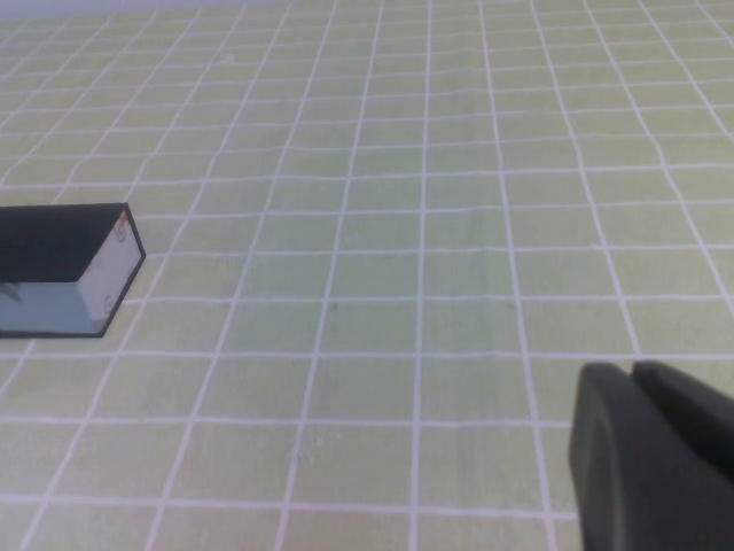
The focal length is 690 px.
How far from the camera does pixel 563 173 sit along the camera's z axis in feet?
1.46

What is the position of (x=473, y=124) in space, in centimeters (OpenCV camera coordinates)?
(7.9, -12.1, 50.9)

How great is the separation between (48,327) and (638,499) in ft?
1.11

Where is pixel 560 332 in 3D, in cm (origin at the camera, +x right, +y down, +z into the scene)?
(9.4, 2.0, 33.6)

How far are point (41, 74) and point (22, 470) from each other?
494mm

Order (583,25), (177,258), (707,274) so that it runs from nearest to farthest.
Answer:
(707,274)
(177,258)
(583,25)

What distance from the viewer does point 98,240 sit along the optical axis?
361 mm

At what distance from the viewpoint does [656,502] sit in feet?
0.25

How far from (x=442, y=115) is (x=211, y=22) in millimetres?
339

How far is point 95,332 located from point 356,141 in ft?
0.77

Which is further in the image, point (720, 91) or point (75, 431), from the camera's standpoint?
point (720, 91)

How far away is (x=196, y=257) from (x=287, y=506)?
0.610 feet

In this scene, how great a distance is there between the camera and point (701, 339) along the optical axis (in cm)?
32.5

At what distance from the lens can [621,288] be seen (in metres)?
0.36

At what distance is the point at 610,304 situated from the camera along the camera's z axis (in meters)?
0.35

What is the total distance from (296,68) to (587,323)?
1.291 feet

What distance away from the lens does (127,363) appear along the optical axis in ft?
1.14

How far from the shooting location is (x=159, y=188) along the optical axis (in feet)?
1.58

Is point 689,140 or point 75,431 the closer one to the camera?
point 75,431

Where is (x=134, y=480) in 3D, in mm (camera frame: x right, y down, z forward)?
(-95, 79, 291)

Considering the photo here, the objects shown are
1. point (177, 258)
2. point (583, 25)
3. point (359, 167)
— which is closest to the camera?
point (177, 258)

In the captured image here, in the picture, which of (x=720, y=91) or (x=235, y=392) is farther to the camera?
(x=720, y=91)

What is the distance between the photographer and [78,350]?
0.36 m
